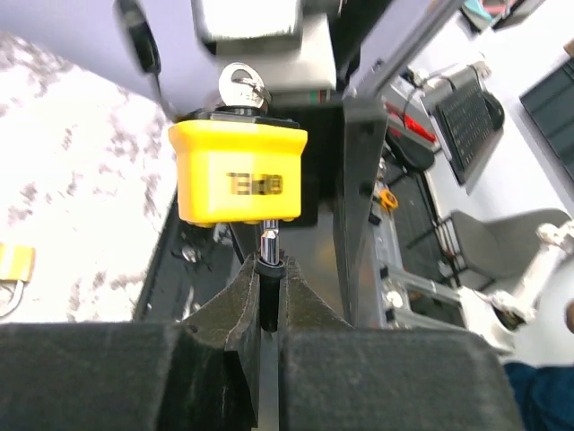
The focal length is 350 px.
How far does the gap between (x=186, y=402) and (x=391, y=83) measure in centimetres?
79.4

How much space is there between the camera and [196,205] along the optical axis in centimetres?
11.7

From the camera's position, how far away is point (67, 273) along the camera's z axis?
50.6 centimetres

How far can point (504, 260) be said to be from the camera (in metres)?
2.040

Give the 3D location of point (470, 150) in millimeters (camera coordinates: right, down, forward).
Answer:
(330, -126, 636)

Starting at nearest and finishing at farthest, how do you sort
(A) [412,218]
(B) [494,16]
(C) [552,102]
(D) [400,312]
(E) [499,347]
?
(D) [400,312], (E) [499,347], (C) [552,102], (A) [412,218], (B) [494,16]

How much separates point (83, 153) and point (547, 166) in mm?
2425

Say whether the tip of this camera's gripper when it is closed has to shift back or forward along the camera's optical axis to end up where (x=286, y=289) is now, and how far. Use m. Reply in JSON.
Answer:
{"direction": "back", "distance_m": 0.046}

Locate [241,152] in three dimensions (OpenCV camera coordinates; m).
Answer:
(-0.016, -0.023, 0.121)

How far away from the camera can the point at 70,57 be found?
28.58 inches

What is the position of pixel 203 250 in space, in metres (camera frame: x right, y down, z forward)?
(-0.157, 0.055, 0.641)

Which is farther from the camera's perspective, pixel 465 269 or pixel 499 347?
pixel 465 269

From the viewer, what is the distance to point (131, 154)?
672 millimetres

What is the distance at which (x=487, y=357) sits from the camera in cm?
3.3

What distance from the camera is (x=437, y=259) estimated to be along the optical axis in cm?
252.1

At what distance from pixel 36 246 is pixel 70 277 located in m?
0.067

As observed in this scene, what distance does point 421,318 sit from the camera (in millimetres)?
815

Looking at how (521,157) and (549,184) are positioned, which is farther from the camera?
(521,157)

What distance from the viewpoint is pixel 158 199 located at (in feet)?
2.139

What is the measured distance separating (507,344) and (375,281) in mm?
382

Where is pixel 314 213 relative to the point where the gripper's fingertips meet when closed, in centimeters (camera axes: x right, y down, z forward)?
(2.3, -2.3, 8.2)

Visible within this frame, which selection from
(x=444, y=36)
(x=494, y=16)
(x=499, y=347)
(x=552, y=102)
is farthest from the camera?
(x=444, y=36)

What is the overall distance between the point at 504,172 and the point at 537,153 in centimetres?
22.8

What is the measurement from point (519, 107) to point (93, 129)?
8.714 feet

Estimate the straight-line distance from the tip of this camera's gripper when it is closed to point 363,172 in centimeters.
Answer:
6.9

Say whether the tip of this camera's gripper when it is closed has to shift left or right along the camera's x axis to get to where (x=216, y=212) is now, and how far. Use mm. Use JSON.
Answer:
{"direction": "left", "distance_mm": 18}
